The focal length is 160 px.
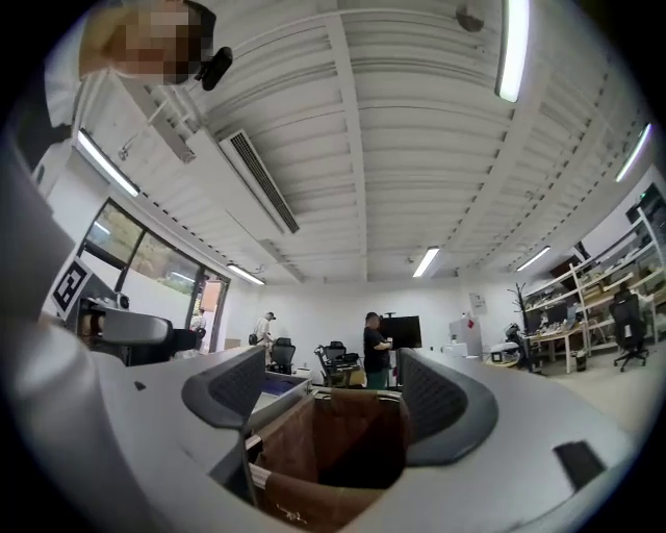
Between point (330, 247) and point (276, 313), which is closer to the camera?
point (330, 247)

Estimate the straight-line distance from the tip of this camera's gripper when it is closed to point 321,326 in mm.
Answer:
4131

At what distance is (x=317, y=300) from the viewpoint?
166.47 inches

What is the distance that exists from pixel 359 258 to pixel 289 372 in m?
2.87

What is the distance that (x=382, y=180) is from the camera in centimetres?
171.8

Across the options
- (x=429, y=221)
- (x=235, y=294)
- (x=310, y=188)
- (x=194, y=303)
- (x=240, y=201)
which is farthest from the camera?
(x=235, y=294)

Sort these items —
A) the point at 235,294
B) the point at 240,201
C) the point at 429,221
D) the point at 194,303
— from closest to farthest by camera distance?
the point at 240,201, the point at 429,221, the point at 194,303, the point at 235,294

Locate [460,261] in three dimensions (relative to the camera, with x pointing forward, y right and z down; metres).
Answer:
(3.503, 3.263, -0.147)

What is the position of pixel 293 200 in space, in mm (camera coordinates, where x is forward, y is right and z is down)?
(2020, -577, -919)

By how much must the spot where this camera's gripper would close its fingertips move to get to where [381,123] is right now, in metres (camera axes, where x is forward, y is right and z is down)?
(1.022, 0.427, -1.392)

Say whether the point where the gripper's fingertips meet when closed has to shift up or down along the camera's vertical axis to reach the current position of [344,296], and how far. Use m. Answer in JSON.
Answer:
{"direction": "down", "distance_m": 0.718}

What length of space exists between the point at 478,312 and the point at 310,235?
4.50 metres

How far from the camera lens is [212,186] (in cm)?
137.2

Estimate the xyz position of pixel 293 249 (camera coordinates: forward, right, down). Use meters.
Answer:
(3.143, -0.862, -0.370)

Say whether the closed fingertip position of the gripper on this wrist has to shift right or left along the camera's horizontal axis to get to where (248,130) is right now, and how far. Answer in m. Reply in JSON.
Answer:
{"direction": "left", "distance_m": 0.860}

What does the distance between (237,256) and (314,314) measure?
2442 millimetres

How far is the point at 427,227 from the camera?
2432 millimetres

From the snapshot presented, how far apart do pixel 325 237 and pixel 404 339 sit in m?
2.81

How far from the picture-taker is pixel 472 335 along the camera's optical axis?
2695 mm

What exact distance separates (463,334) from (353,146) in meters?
4.03

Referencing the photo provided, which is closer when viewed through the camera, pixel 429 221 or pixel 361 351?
pixel 429 221

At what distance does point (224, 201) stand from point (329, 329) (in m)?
3.52

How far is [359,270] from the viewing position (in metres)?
3.97

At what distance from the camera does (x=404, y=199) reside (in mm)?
1956

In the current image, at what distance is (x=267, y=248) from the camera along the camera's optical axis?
9.496ft

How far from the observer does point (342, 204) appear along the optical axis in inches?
82.50

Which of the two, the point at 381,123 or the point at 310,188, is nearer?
the point at 381,123
